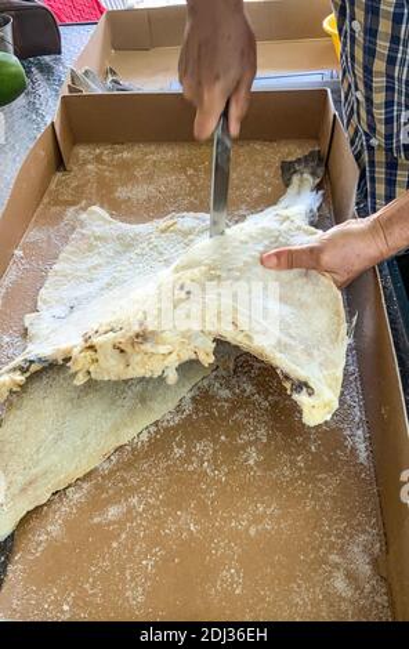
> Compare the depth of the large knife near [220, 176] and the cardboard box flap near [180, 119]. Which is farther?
The cardboard box flap.
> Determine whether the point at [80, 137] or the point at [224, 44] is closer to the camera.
The point at [224, 44].
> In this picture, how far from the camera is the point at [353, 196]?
1153 mm.
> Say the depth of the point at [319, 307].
962 mm.
